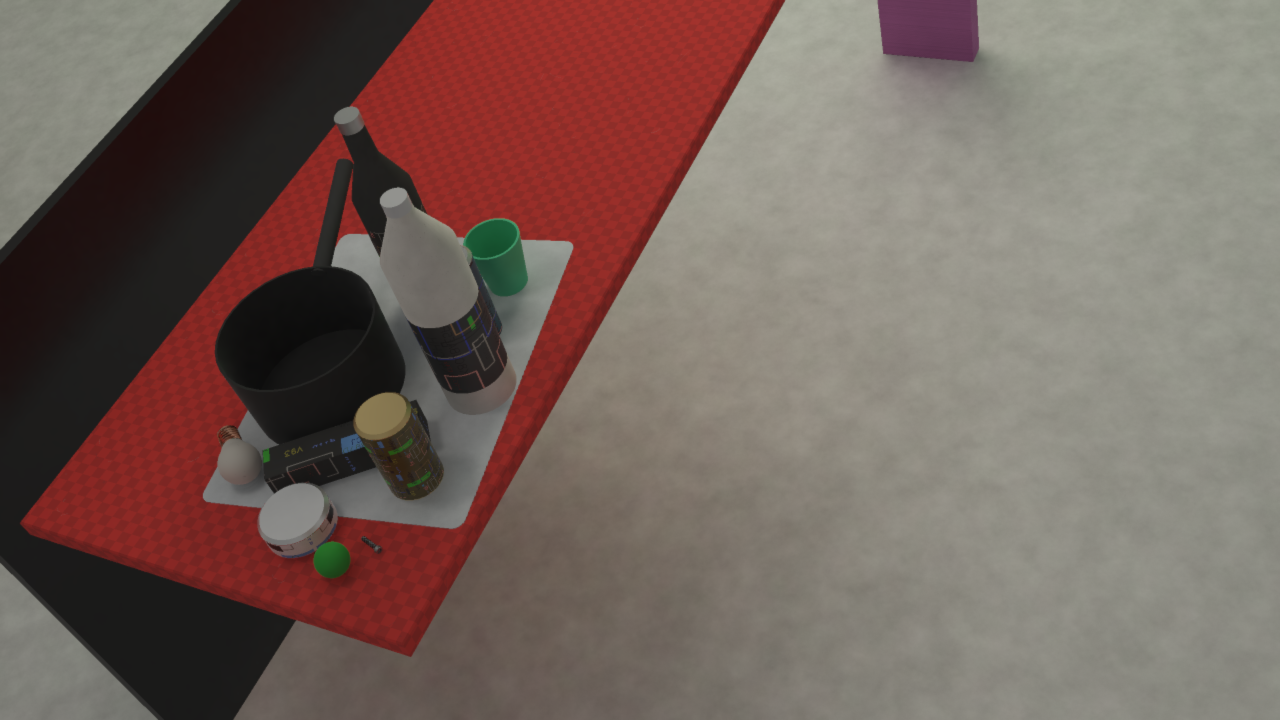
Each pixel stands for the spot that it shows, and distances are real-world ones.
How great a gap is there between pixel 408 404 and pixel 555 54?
0.778 m

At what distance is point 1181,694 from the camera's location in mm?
2012

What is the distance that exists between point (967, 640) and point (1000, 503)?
0.256 metres

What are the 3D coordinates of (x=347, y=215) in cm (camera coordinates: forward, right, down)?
(197.6, -40.9, -20.2)

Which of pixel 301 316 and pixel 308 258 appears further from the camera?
pixel 308 258

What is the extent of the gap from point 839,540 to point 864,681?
0.257 meters

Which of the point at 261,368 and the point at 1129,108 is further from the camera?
the point at 1129,108

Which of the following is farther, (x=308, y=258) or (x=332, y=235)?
(x=308, y=258)

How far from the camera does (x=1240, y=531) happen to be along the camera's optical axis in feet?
7.081

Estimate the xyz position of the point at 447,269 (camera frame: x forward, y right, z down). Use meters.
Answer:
(1.516, -0.206, -0.097)

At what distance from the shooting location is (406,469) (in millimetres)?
1565

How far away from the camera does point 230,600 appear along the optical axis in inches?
89.28

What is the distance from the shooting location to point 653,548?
2.371 meters

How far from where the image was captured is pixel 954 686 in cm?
209.4

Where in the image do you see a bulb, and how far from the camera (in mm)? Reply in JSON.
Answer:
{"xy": [237, 457], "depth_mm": 1649}

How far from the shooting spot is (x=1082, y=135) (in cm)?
279.5

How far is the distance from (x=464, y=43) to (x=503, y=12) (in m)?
0.087

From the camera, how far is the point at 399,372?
1.724 metres
